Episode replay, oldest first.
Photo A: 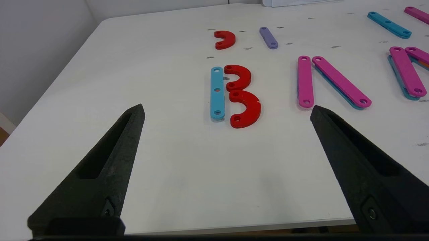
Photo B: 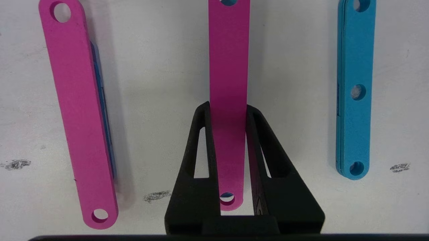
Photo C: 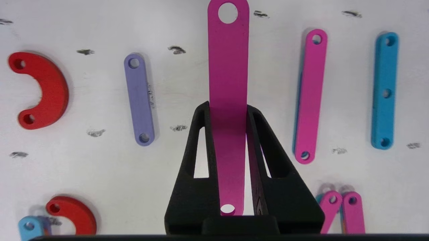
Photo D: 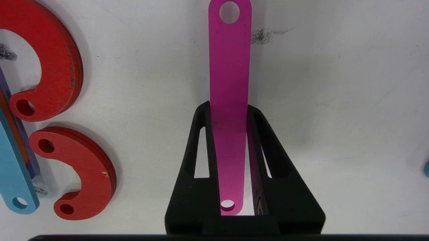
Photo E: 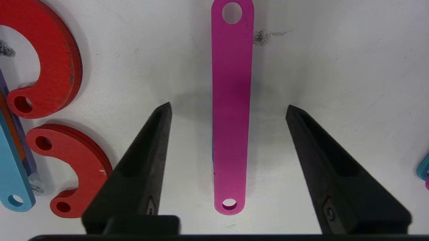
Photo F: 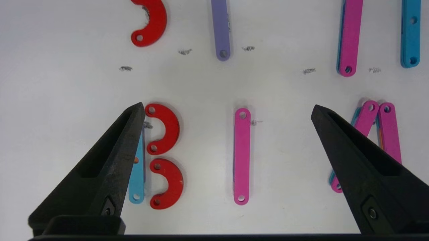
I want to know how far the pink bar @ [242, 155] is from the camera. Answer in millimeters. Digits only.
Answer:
284
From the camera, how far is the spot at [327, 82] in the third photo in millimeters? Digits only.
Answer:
220
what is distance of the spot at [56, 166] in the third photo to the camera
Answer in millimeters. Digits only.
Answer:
218
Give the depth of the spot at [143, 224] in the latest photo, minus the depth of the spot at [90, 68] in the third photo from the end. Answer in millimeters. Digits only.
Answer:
183
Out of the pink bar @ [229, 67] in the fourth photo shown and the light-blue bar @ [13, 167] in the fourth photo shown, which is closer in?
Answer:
pink bar
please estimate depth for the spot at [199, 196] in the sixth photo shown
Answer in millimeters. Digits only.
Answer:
301
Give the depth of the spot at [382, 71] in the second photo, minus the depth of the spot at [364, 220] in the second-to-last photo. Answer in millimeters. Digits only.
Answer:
78
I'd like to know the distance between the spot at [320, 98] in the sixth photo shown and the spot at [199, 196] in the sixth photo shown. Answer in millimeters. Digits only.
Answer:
212
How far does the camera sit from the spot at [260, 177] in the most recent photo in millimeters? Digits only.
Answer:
300
